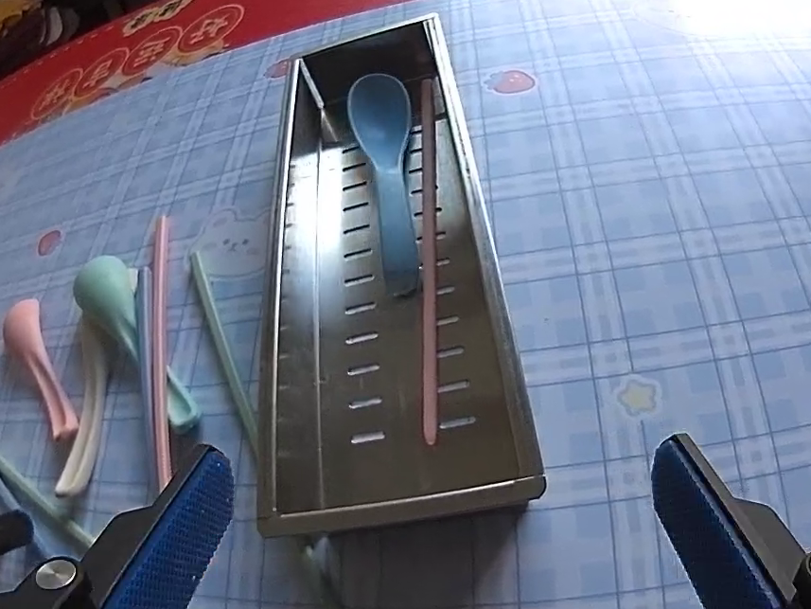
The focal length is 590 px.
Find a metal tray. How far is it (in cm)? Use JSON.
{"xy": [349, 458], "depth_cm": 22.9}
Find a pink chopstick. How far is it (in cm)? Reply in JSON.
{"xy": [428, 412], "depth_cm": 22.9}
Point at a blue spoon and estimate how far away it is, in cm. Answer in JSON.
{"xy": [380, 116], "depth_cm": 32.0}
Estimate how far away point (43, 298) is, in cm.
33.6
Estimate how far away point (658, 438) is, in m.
0.204
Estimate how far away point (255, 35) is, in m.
0.452
